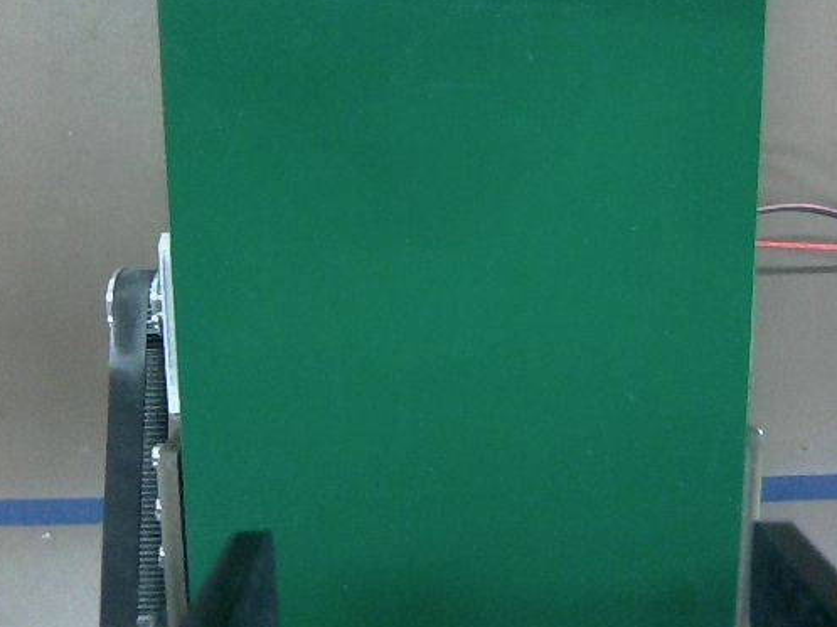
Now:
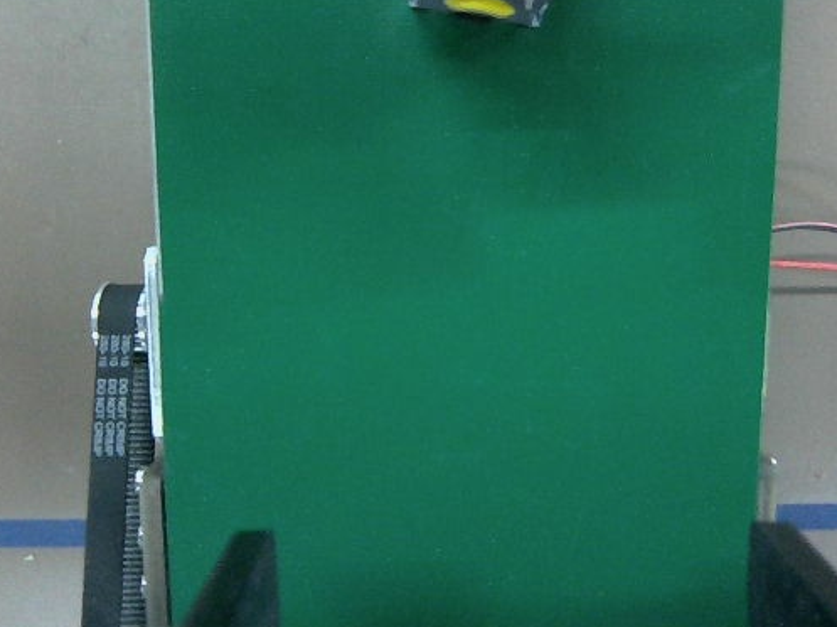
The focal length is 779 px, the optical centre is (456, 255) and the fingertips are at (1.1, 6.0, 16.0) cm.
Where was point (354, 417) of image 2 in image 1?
[360, 403]
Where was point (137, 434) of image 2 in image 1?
[152, 410]
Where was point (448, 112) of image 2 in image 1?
[446, 105]
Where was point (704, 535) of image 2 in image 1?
[695, 519]
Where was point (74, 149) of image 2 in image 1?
[85, 140]
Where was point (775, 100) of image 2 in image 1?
[759, 86]
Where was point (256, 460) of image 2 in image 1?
[268, 442]
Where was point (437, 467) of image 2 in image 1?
[438, 454]
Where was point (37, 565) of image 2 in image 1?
[55, 542]
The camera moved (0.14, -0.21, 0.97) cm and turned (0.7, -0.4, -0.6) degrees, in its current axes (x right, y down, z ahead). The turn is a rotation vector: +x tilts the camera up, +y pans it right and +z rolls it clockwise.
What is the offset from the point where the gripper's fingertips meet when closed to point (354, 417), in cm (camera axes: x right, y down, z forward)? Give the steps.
In image 1: (360, 403)
Lens distortion: small
Without the rotation = (360, 403) rotated by (-0.7, 0.4, 0.6) degrees = (364, 412)
Disparity in x = 364 - 354 = 10 px
Pixels from centre = 364 - 456 = -92 px
Depth = (focal length * move right - pixels from centre * move ahead) / disparity = (779 * 0.14 - (-92) * 0.97) / 10 = (109.06 - (-89.24)) / 10 = 198.3 / 10 = 19.8 cm
Right of the camera = (x - centre x) * depth / focal length = (354 - 456) * 19.8 / 779 = -2.6 cm
Down from the camera = (y - centre y) * depth / focal length = (417 - 255) * 19.8 / 779 = 4.1 cm
Offset = (right, down, depth) - fingertips = (-2.6, 4.1, 19.8) - (1.1, 6.0, 16.0) = (-3.7, -1.9, 3.8) cm
Is that point where the fingertips would close? no
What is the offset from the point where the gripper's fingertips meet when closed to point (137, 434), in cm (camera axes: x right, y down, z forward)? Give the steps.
In image 1: (152, 410)
Lens distortion: small
Without the rotation = (152, 410) rotated by (-0.7, 0.4, 0.6) degrees = (156, 416)
Disparity in x = 156 - 137 = 19 px
Pixels from centre = 156 - 456 = -300 px
Depth = (focal length * move right - pixels from centre * move ahead) / disparity = (779 * 0.14 - (-300) * 0.97) / 19 = (109.06 - (-291)) / 19 = 400.06 / 19 = 21.1 cm
Right of the camera = (x - centre x) * depth / focal length = (137 - 456) * 21.1 / 779 = -8.6 cm
Down from the camera = (y - centre y) * depth / focal length = (434 - 255) * 21.1 / 779 = 4.8 cm
Offset = (right, down, depth) - fingertips = (-8.6, 4.8, 21.1) - (1.1, 6.0, 16.0) = (-9.7, -1.2, 5.1) cm
Is that point where the fingertips would close? no
